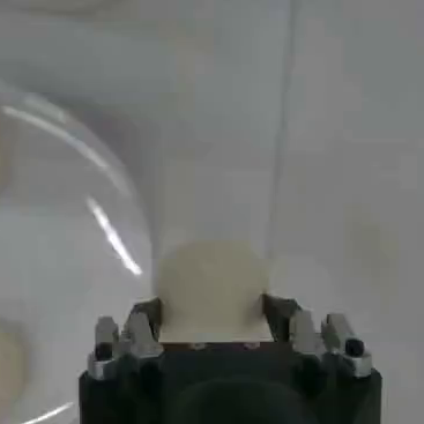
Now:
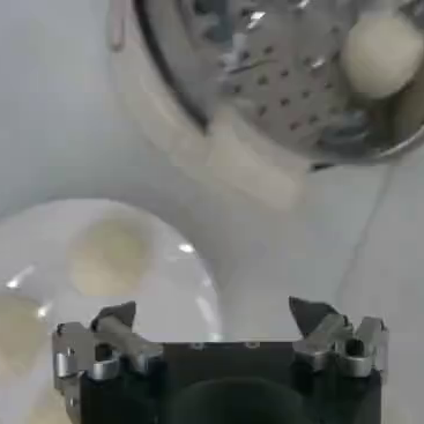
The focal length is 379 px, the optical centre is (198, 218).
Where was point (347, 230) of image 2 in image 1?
[261, 56]
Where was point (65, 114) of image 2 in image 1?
out of view
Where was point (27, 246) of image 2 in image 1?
out of view
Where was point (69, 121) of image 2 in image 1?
out of view
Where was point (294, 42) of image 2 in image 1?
out of view
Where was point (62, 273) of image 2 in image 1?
out of view
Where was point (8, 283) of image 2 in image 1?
out of view
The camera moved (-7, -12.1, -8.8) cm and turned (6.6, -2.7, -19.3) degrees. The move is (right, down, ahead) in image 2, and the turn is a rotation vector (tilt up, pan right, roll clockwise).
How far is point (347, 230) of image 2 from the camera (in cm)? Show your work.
In image 1: (261, 56)
Lens distortion: small
Corrected for the turn = (261, 56) rotated by (-6.6, 2.7, 19.3) degrees = (318, 135)
Shift in y = 135 - 230 = -95 px
Pixels from centre = 135 - 218 = -83 px
Depth = (focal length * move down - pixels from centre * move ahead) / shift = (379 * (-12.1) - (-83) * (-8.8)) / (-95) = (-4585.9 - 730.4) / (-95) = -5316.3 / (-95) = 56.0 cm
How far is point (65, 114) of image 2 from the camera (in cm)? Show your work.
In image 1: out of view, so can't triangulate
Estimated depth ~ 39.5 cm
